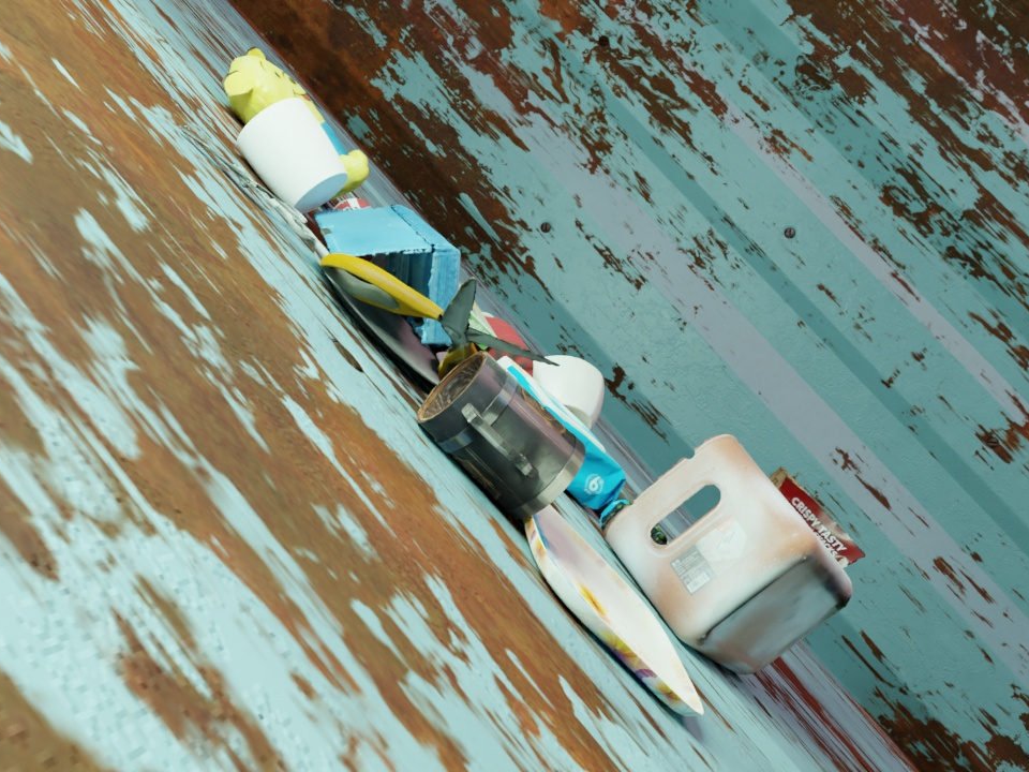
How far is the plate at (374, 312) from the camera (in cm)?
89.9
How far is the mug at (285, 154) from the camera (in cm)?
100.0
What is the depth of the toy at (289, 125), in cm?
119.4
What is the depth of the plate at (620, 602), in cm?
77.1
